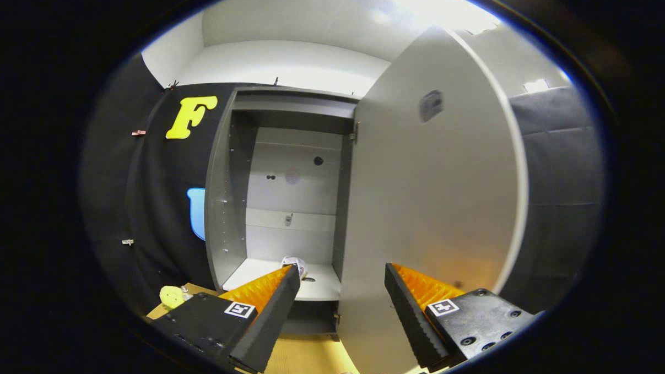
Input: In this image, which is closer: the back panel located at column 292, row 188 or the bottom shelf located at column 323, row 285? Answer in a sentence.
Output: Comparing the back panel located at column 292, row 188 and the bottom shelf located at column 323, row 285, the smaller distance from the camera belongs to the bottom shelf.
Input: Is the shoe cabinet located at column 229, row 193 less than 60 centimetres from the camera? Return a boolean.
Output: true
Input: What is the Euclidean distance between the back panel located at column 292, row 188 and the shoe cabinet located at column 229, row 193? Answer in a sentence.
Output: The segment joining the back panel located at column 292, row 188 and the shoe cabinet located at column 229, row 193 has a length of 24.5 centimetres.
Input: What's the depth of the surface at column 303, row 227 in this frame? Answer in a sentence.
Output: The camera is separated from the surface at column 303, row 227 by 64.3 centimetres.
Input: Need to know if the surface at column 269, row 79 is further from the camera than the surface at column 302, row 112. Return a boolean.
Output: true
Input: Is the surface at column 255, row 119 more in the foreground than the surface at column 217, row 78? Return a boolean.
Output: true
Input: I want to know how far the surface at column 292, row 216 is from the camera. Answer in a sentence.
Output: Measured from the camera, the surface at column 292, row 216 is 63.9 centimetres away.
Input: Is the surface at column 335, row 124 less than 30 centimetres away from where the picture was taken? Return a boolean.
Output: false
